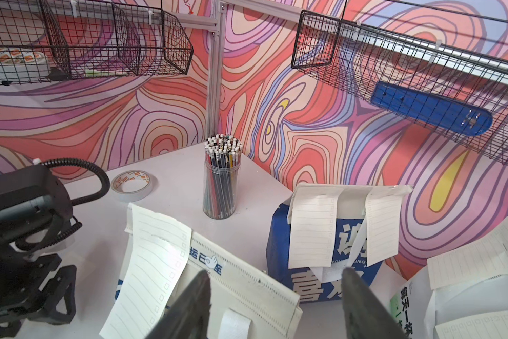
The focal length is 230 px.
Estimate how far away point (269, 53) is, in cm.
67.4
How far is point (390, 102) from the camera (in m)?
0.335
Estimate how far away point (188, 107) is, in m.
0.814
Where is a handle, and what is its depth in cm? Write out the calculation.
Position in the image: (232, 332)
Endpoints: (219, 331), (247, 337)
Apparent size = sqrt((247 - 219)^2 + (337 - 331)^2) = 29 px
Actual size: about 2.6 cm
Distance from the camera = focal length * actual size / apparent size = 230 * 2.6 / 29 = 20.6 cm
